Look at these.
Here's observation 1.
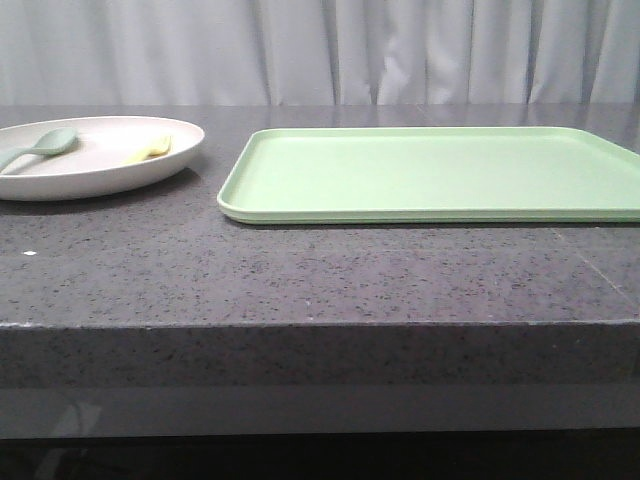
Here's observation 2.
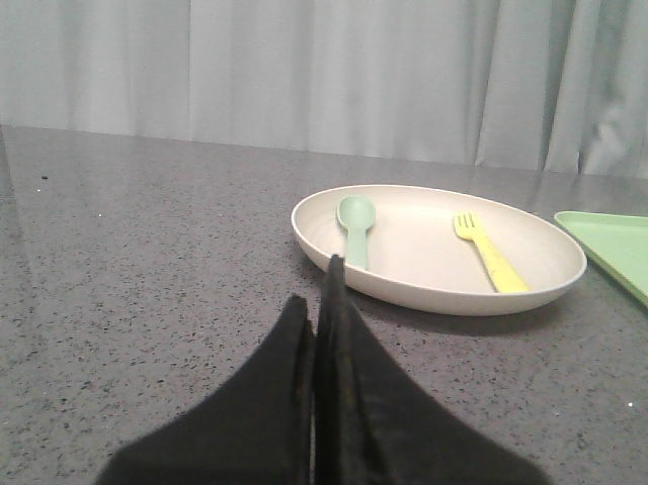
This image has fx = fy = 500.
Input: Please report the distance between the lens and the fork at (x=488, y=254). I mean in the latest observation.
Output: 40.0 cm
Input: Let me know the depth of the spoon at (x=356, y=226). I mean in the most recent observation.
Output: 43.0 cm
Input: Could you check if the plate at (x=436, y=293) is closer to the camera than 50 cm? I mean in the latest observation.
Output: yes
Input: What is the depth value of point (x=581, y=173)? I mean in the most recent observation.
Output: 77.4 cm
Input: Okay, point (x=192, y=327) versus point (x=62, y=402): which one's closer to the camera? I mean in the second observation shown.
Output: point (x=62, y=402)
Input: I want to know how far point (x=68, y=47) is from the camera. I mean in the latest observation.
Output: 72.4 cm
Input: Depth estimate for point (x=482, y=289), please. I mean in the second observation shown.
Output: 36.2 cm
